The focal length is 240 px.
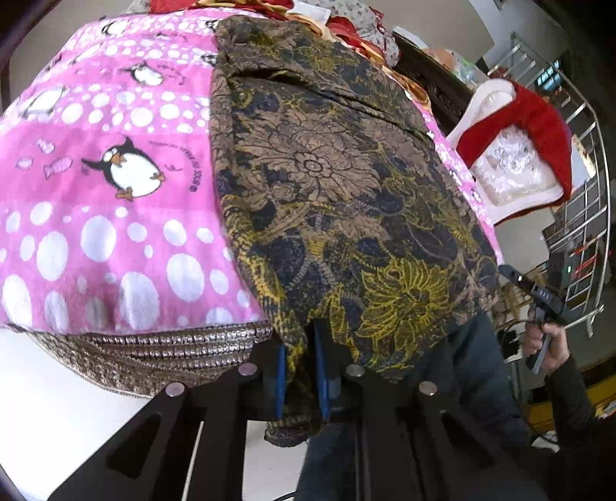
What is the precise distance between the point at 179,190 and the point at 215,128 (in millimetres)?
62

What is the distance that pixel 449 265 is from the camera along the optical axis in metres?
0.19

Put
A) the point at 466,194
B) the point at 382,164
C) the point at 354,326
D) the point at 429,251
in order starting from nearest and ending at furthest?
the point at 354,326 < the point at 429,251 < the point at 382,164 < the point at 466,194

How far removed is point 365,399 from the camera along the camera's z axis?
62mm

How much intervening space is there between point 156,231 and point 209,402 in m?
0.08

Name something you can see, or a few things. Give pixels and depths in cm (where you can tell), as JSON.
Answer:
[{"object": "pink blanket", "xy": [96, 200]}, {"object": "dark floral garment", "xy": [339, 185], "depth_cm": 17.9}]

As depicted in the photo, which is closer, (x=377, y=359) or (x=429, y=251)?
(x=377, y=359)

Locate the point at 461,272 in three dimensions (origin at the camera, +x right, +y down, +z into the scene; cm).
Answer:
(16.4, 0.9, 19.6)

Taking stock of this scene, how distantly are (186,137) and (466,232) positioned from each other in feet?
1.08

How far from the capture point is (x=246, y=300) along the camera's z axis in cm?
10.3

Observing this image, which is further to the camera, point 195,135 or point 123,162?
point 195,135

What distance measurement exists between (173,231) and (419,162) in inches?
13.19

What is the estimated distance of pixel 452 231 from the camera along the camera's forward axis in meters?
0.23

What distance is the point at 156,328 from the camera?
80 millimetres

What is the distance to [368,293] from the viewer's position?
0.14 meters

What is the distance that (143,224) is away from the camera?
92 millimetres

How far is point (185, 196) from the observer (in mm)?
111

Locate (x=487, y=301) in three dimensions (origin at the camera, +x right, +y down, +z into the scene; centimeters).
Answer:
(22.2, 4.4, 20.7)
